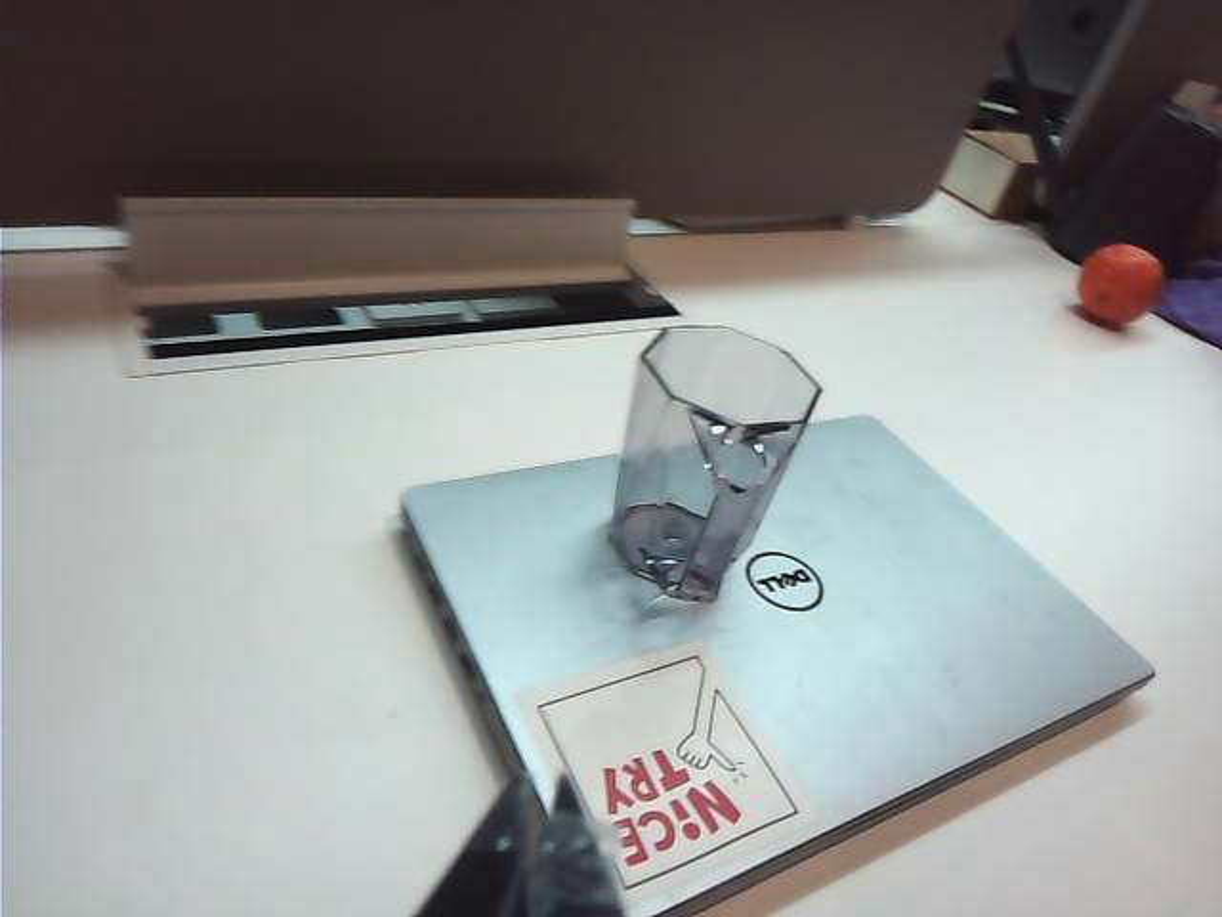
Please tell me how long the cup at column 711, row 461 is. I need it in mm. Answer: 124 millimetres
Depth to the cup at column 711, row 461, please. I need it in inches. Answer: 13.8 inches
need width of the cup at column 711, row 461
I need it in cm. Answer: 7.2 centimetres
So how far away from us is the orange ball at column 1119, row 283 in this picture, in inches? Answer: 33.2 inches
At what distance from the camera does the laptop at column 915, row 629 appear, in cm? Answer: 42.6 centimetres
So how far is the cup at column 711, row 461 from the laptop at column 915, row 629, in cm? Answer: 15.5 centimetres
